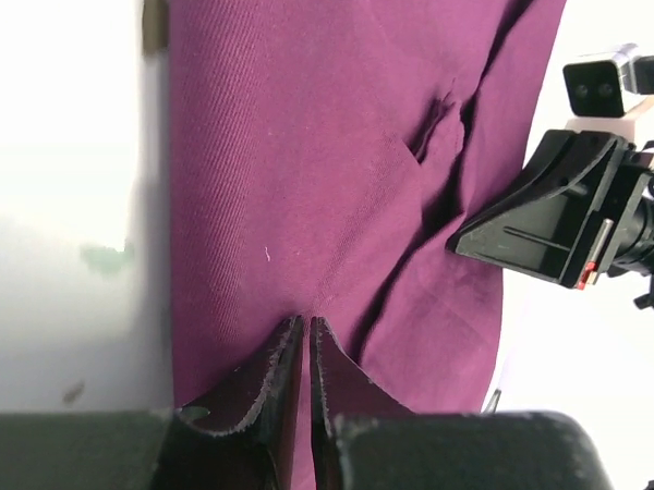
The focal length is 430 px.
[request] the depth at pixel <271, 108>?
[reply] 111 millimetres
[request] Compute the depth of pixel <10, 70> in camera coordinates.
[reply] 62 millimetres
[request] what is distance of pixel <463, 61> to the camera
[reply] 211 millimetres
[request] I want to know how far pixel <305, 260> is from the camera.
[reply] 144 millimetres
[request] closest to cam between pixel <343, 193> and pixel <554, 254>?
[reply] pixel <343, 193>
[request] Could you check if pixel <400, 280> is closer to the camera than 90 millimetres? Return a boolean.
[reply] false
